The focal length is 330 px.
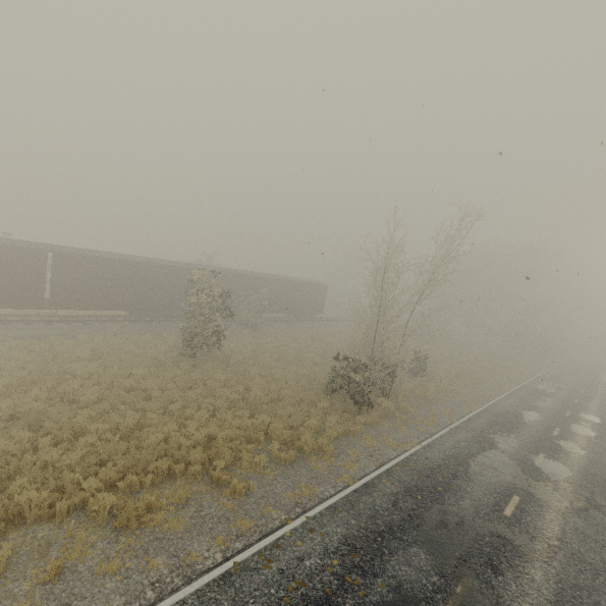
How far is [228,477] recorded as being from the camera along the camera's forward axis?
9.66 meters

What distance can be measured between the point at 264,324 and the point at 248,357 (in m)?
11.3

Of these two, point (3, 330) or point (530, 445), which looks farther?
point (3, 330)

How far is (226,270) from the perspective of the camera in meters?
29.2

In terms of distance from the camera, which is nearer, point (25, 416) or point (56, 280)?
point (25, 416)

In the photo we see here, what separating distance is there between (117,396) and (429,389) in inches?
706

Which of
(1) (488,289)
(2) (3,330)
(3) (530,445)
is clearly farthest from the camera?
(1) (488,289)

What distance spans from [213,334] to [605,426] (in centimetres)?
2499

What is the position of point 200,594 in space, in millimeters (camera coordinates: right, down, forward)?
(-2026, 5744, 6231)

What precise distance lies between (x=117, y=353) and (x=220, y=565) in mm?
15544

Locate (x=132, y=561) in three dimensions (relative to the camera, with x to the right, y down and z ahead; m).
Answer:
(-3.66, 5.58, 6.81)

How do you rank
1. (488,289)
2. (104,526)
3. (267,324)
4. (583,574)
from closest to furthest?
(104,526)
(583,574)
(267,324)
(488,289)

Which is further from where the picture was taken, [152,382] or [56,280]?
[56,280]

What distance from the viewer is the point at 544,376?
107 ft

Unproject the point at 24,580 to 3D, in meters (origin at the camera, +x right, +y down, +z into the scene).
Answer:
(-5.37, 5.36, 6.08)

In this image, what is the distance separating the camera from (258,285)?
31.7 meters

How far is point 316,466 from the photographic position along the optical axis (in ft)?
36.9

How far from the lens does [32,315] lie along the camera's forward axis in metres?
21.5

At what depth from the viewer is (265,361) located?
2221cm

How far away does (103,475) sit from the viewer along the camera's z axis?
8926 mm

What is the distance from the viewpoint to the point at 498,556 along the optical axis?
27.4 ft

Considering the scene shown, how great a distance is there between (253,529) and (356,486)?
148 inches

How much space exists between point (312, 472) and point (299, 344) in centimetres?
1713
